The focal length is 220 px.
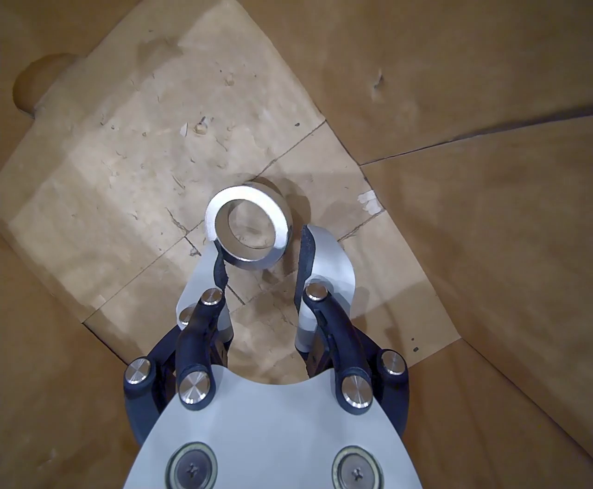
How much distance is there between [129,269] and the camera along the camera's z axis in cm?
48.5

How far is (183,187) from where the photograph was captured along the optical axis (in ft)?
1.434

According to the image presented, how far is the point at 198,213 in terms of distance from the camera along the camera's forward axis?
0.448 meters

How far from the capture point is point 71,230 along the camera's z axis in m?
0.466

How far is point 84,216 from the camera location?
1.499 feet

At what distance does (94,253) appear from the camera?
477 mm

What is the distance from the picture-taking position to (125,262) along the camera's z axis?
18.95 inches

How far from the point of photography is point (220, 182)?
17.00 inches

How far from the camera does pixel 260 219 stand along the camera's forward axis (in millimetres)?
433
